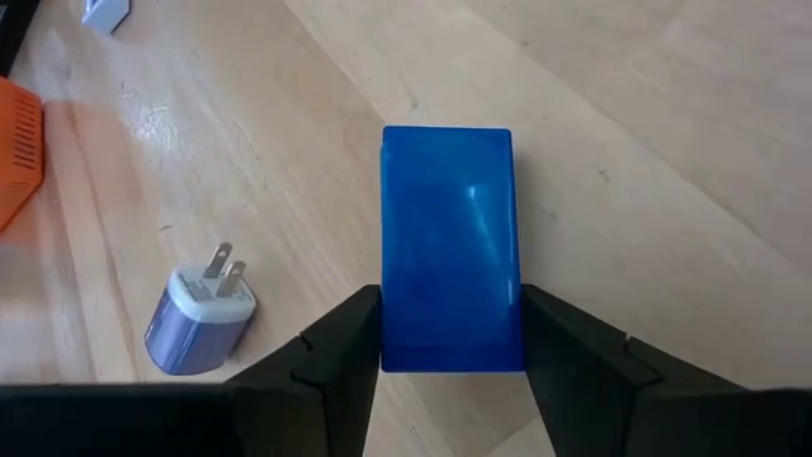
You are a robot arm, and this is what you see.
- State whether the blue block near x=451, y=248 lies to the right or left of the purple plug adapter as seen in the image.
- right
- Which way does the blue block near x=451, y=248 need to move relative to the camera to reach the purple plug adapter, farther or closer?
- farther
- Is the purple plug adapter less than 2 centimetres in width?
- no
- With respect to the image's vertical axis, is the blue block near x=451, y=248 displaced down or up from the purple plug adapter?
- up
